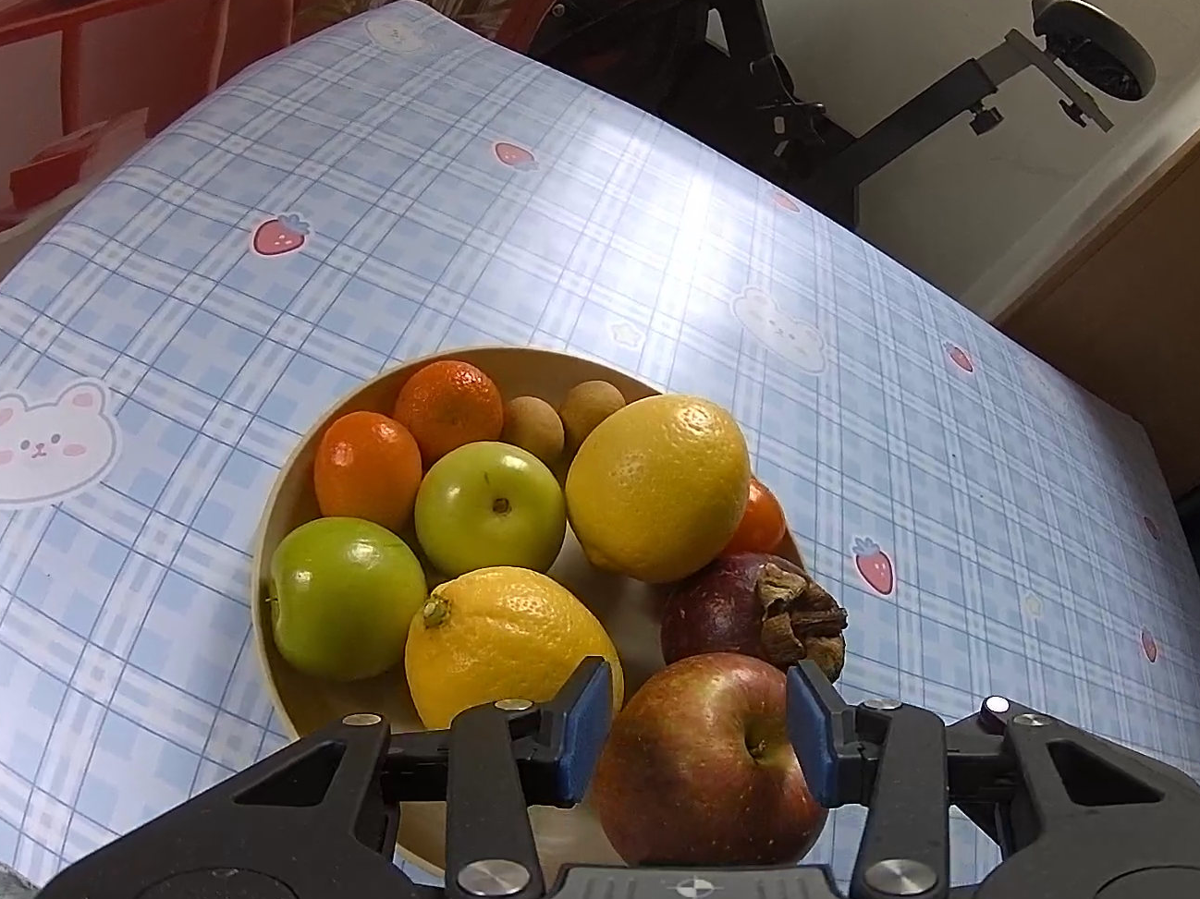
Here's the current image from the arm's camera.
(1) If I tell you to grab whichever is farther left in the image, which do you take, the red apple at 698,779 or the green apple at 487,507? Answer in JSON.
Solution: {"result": "the green apple"}
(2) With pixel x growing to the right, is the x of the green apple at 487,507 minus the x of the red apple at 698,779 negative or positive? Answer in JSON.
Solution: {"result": "negative"}
